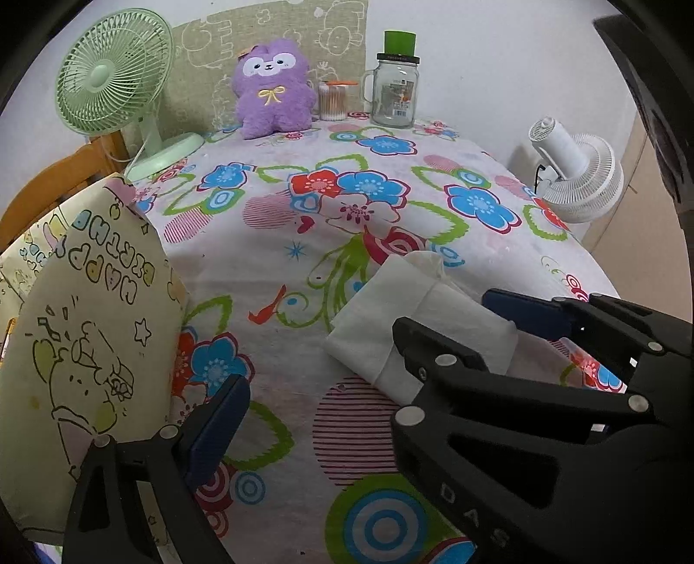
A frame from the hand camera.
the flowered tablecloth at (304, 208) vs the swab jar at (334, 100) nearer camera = The flowered tablecloth
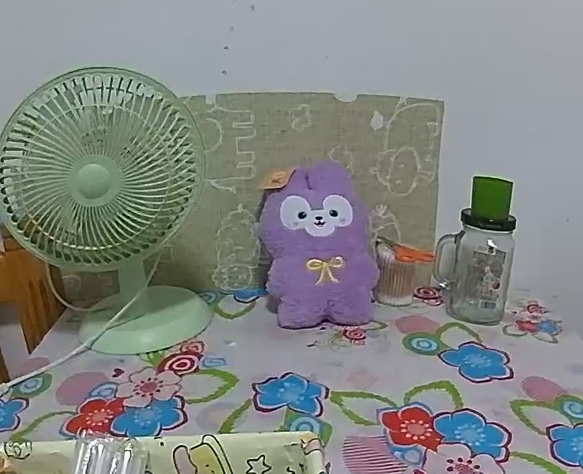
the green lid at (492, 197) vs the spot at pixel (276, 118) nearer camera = The green lid at (492, 197)
